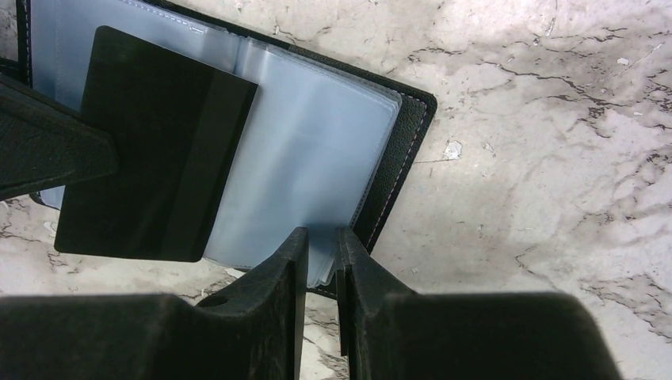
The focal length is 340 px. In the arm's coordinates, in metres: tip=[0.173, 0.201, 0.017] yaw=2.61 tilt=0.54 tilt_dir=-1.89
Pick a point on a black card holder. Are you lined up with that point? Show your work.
Black card holder: at (418, 100)
Going straight down, the gripper lands at: (324, 230)
Gap right in the picture ≈ 0.037 m
Gap up in the picture ≈ 0.057 m
Picture right, in the arm's axes = (cos(yaw), sin(yaw)) = (cos(2.61), sin(2.61)) = (-0.862, 0.507)
Picture up, in the arm's axes = (-sin(yaw), cos(yaw)) = (-0.507, -0.862)
Move = gap right · picture right + gap up · picture up = 0.037 · (-0.862, 0.507) + 0.057 · (-0.507, -0.862) = (-0.061, -0.030) m
Goal = tip + move = (0.173, 0.201) + (-0.061, -0.030) = (0.112, 0.171) m
Length of the move = √((-0.061)² + (-0.030)²) = 0.068 m
Lined up (within 0.02 m)? 0.068 ≥ 0.02, so no
